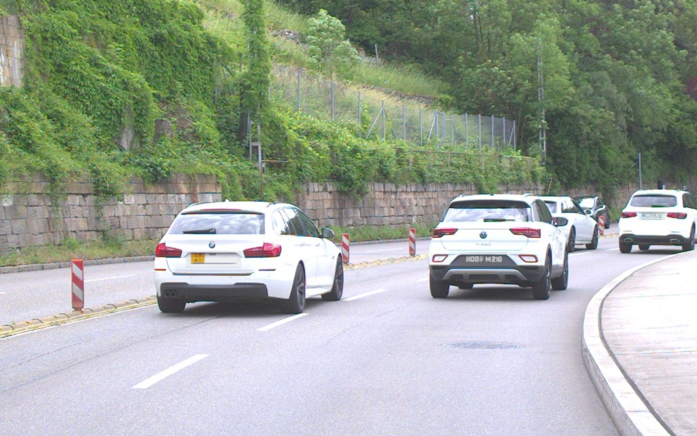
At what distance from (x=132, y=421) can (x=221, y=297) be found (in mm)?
9549

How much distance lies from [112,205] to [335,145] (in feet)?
49.7

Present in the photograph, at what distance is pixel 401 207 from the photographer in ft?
200

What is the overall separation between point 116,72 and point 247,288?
24.1 metres

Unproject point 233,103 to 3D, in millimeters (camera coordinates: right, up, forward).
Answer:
(-3533, 3508, 54176)

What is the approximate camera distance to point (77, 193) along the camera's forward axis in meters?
39.8

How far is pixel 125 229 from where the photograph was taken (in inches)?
1648

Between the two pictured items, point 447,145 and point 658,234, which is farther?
point 447,145

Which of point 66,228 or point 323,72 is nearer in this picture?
point 66,228

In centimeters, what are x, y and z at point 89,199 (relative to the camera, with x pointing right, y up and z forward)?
(-599, 43, 4051)

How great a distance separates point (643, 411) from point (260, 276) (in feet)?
34.1

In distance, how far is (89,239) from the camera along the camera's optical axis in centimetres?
3998

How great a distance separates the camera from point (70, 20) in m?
43.5

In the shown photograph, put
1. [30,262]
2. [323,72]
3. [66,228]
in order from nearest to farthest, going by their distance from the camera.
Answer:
1. [30,262]
2. [66,228]
3. [323,72]

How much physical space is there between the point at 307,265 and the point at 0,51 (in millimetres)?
19713

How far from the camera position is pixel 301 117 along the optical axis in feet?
181

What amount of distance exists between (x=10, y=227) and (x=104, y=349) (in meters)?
19.9

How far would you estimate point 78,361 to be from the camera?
634 inches

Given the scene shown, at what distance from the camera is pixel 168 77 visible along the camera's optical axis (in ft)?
161

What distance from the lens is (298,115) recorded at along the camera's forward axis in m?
55.1

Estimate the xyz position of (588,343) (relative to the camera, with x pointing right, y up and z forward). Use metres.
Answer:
(2.51, -1.31, 18.44)

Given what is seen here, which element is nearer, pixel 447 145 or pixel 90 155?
pixel 90 155

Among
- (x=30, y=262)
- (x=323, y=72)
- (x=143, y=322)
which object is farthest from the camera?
(x=323, y=72)
